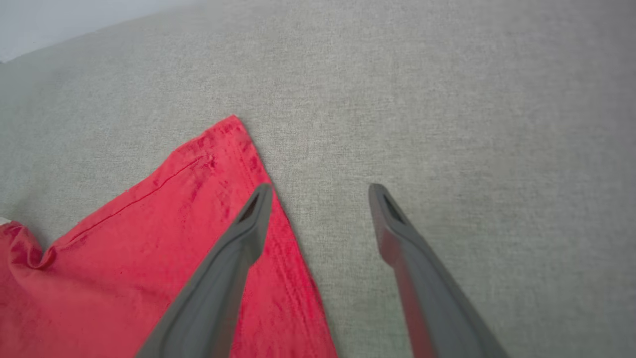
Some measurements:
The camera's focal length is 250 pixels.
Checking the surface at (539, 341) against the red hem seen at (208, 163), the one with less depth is the surface at (539, 341).
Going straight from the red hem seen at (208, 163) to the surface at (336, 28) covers 17cm.
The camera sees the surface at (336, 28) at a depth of 23cm.
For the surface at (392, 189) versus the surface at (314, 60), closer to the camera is the surface at (392, 189).
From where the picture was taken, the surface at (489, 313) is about 13cm away.
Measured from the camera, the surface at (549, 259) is 13cm away.
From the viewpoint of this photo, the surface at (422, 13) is 22cm away.
